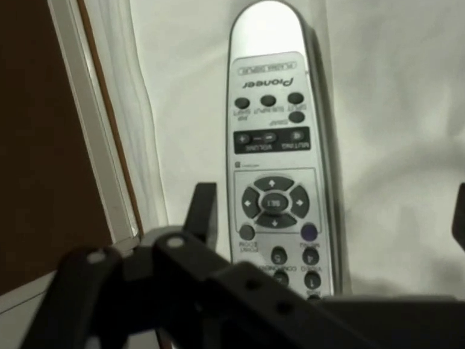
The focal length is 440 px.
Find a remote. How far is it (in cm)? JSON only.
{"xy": [283, 231], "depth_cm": 19.4}
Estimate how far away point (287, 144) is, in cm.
19.4
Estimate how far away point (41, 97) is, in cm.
148.2
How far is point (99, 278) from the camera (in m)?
0.099
